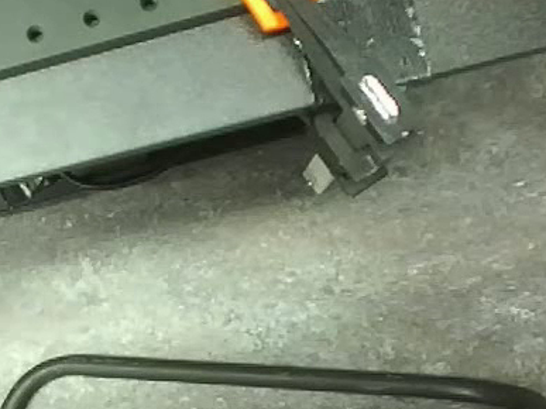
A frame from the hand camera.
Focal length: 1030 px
The estimated depth of pixel x=164, y=274 from the camera is 1.22 m.
The camera is separated from pixel x=40, y=254 by 1.21 m.
Pixel x=288, y=360 sits 1.21 m from the camera.
In camera coordinates, pixel x=151, y=295 has a depth of 1.21 m.
